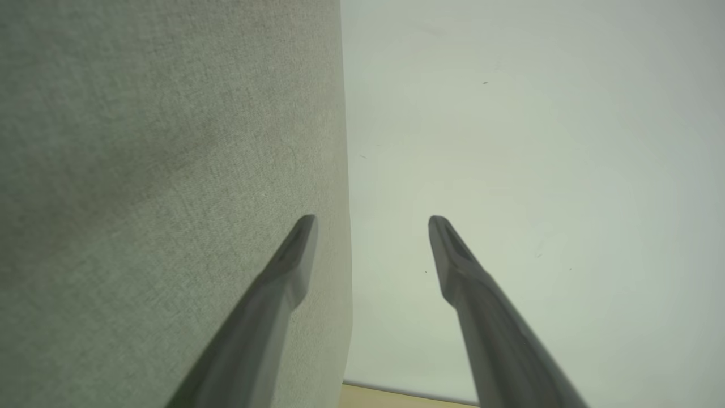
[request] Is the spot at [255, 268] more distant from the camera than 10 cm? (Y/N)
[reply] Y
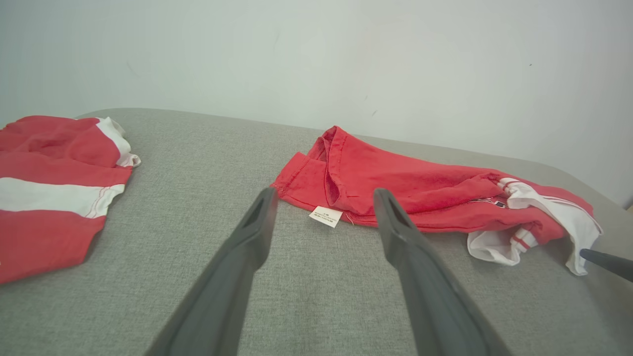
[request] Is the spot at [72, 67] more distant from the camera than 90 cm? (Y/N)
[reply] N
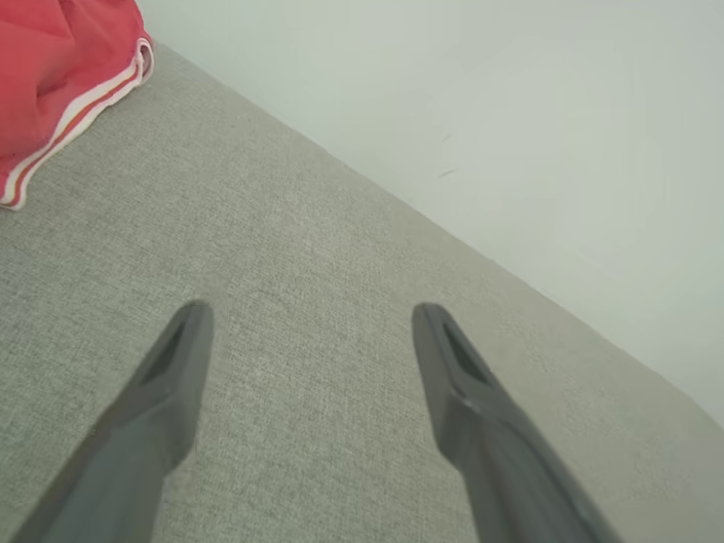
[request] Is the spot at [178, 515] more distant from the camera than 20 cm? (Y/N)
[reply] N
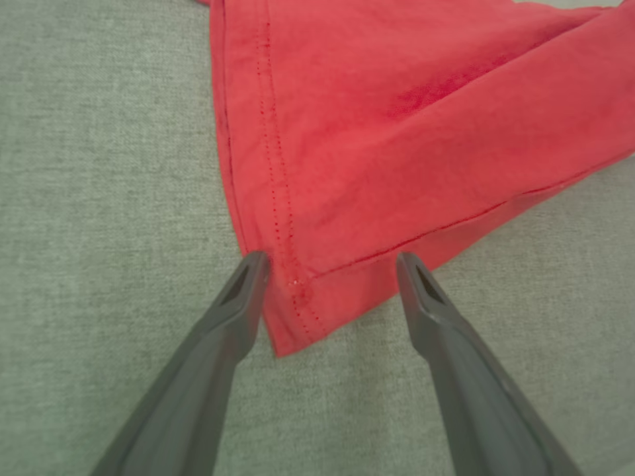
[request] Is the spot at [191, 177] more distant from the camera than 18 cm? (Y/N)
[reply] N
